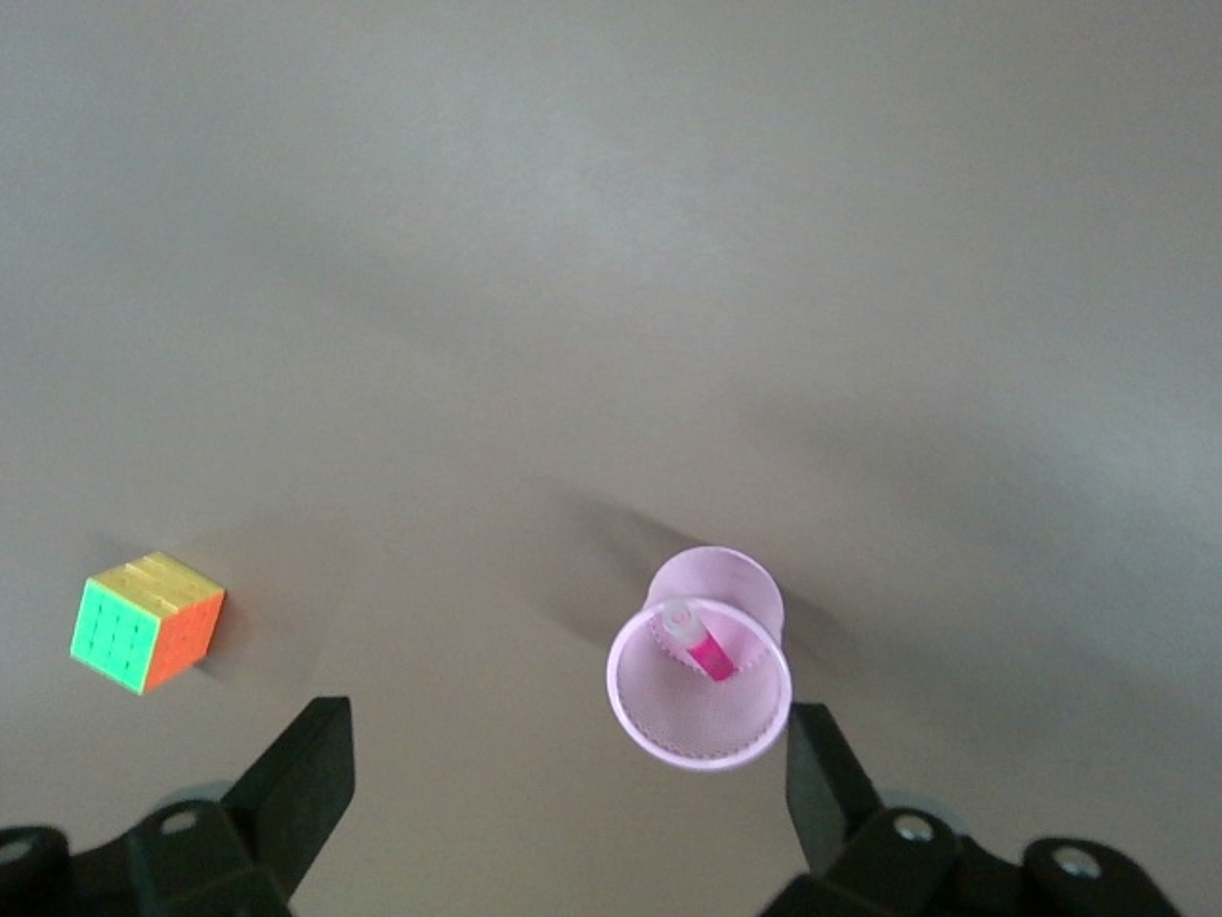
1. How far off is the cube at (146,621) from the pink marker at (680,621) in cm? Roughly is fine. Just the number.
36
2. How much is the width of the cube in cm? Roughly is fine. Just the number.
9
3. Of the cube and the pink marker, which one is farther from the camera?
cube
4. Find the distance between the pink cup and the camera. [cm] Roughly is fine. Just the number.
40
